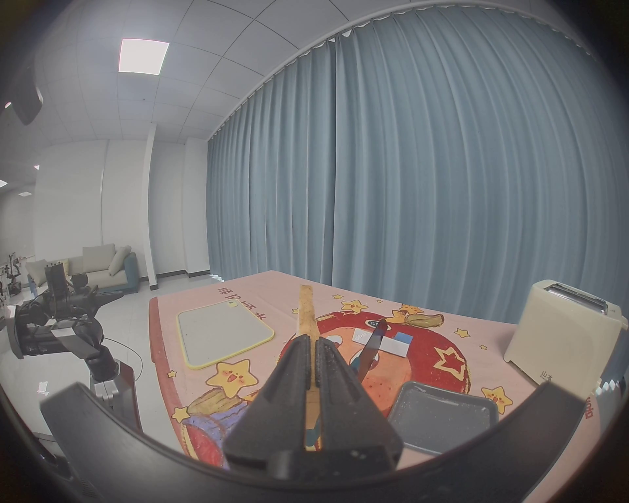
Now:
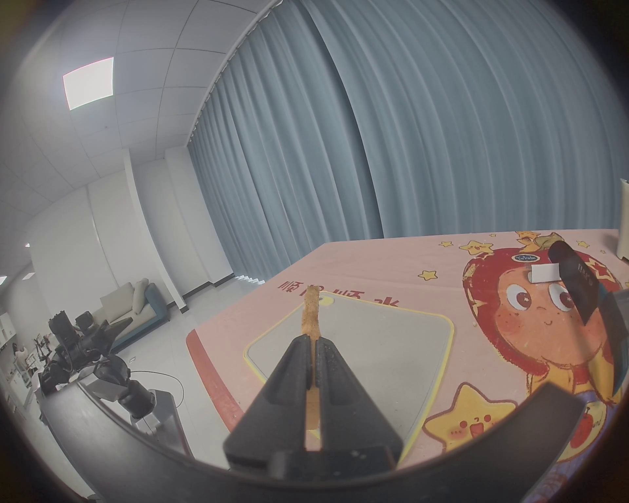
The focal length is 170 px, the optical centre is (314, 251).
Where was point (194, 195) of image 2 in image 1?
[199, 188]
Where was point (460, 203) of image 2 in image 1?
[400, 268]
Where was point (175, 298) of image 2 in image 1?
[149, 274]
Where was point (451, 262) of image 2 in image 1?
[321, 308]
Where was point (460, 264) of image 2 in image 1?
[325, 312]
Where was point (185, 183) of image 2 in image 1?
[195, 174]
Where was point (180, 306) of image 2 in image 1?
[151, 283]
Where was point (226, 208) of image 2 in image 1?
[222, 210]
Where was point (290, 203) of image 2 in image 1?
[272, 226]
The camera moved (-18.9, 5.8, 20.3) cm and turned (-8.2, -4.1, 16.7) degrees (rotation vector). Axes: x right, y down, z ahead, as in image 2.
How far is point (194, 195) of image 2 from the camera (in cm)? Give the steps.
Same point in image 1: (199, 188)
Lens distortion: too large to triangulate
Depth by eye: about 276.4 cm
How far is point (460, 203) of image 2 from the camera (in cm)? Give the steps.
Same point in image 1: (400, 268)
Lens distortion: too large to triangulate
Depth by eye: about 69.9 cm
